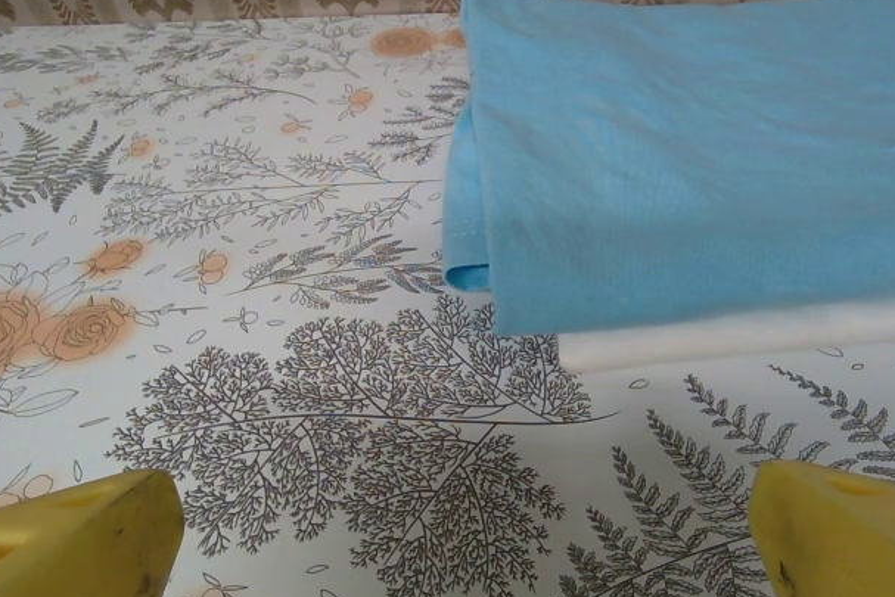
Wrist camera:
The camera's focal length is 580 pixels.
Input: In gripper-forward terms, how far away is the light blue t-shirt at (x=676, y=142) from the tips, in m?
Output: around 0.142 m
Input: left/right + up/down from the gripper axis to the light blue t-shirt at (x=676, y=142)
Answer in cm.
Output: right: 8.0 cm and up: 2.6 cm
